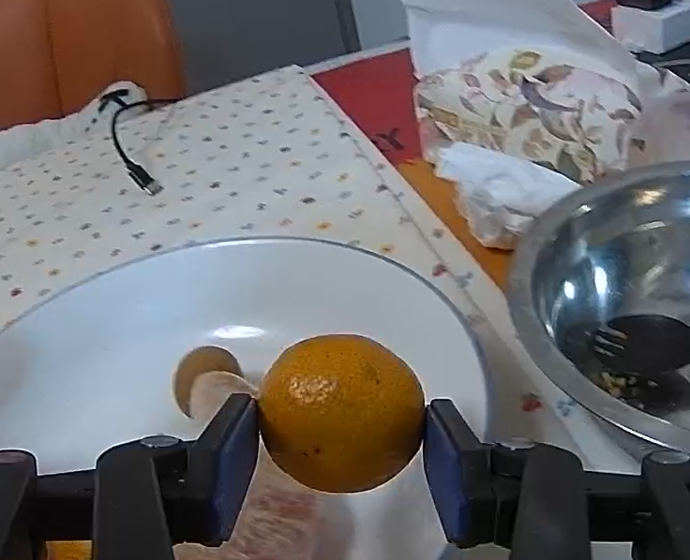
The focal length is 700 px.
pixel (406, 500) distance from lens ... 19.1cm
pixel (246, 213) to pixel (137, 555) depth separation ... 32.3cm
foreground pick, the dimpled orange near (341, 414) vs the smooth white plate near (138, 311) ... the dimpled orange
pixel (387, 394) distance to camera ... 12.5cm
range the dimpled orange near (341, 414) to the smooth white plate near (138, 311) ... 18.1cm
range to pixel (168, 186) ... 44.7cm
